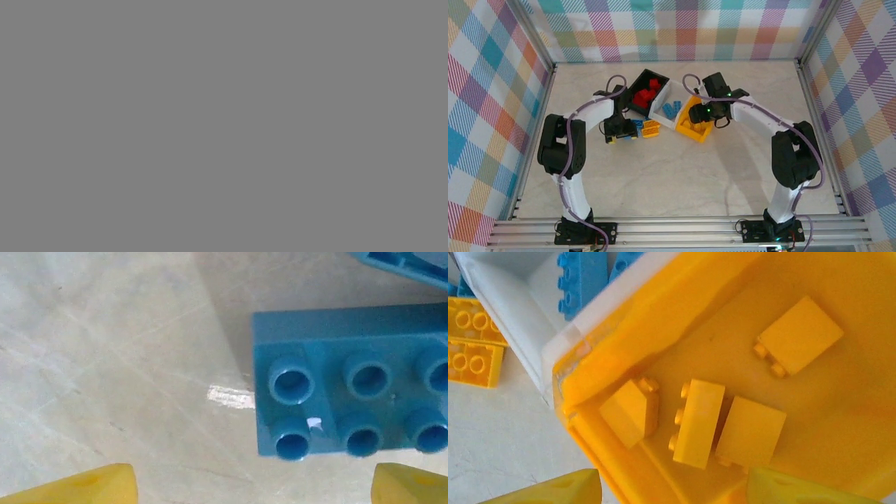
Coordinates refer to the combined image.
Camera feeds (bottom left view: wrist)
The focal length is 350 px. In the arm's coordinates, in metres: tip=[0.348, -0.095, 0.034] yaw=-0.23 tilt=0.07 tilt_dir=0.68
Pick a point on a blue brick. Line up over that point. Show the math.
Blue brick: at (391, 401)
Going straight down, the gripper lands at: (251, 443)
Offset right in the picture ~ 0.031 m
Offset up in the picture ~ 0.027 m
Picture right, in the arm's axes = (cos(yaw), sin(yaw)) = (cos(-0.23), sin(-0.23)) = (0.974, -0.228)
Picture up, in the arm's axes = (-sin(yaw), cos(yaw)) = (0.228, 0.974)
Move = offset right * picture right + offset up * picture up = 0.031 * (0.974, -0.228) + 0.027 * (0.228, 0.974) = (0.036, 0.019) m
Goal = tip + move = (0.348, -0.095) + (0.036, 0.019) = (0.384, -0.076) m
Distance to move = sqrt(0.036**2 + 0.019**2) = 0.041 m
Lined up to begin with (within 0.02 m)? 0.041 >= 0.02, so no
